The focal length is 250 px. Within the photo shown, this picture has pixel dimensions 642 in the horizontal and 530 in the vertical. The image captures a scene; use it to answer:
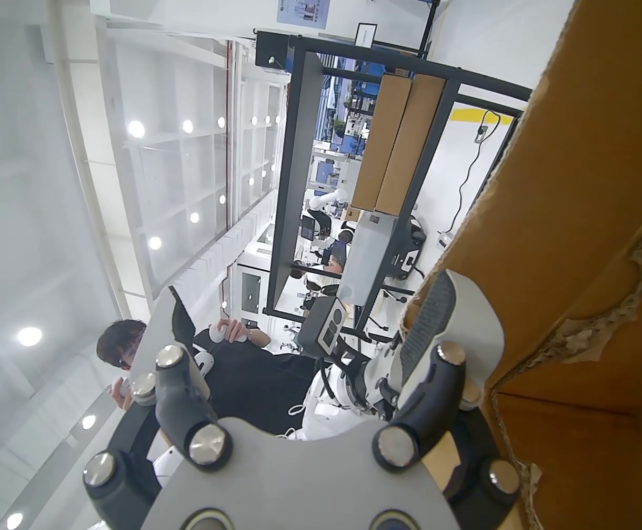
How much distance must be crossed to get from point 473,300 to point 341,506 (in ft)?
0.22

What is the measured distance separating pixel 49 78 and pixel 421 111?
4.14 m

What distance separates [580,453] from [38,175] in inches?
161.90

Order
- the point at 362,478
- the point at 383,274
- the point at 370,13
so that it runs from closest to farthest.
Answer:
the point at 362,478 < the point at 383,274 < the point at 370,13

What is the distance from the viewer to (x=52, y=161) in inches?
101.09

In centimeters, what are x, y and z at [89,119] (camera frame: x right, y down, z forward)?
(-288.7, -179.9, 288.3)

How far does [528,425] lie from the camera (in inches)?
7.74

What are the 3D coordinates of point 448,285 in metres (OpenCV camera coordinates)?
(0.045, 0.008, 0.091)

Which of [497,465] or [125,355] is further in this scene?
[125,355]

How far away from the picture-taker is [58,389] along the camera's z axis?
280.0 cm

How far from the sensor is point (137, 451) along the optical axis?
6.6 centimetres

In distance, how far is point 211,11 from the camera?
266.6cm

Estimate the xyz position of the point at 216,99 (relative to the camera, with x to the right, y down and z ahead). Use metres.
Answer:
(-1.887, -2.928, 4.353)

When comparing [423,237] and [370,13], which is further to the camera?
[370,13]

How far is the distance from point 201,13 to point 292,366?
13.031ft

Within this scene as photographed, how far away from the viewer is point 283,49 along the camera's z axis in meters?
2.76

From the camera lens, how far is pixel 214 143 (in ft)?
15.29

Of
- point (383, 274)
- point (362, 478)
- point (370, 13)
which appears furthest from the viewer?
point (370, 13)

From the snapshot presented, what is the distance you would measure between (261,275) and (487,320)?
16.066 feet

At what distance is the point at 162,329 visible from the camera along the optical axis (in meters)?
0.09

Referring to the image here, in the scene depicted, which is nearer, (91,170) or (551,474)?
(551,474)

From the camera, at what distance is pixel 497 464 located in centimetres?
6.7

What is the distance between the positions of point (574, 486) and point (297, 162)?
684mm
